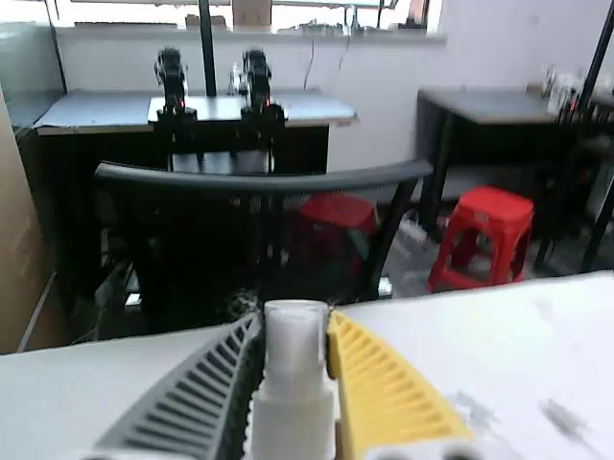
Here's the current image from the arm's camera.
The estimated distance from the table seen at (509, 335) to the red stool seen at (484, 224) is 119 cm.
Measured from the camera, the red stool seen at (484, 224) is 166 cm away.
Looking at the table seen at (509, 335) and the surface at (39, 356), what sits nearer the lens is the surface at (39, 356).
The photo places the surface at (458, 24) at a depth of 205 cm.
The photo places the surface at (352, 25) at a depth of 199 cm.
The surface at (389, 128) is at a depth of 224 cm.
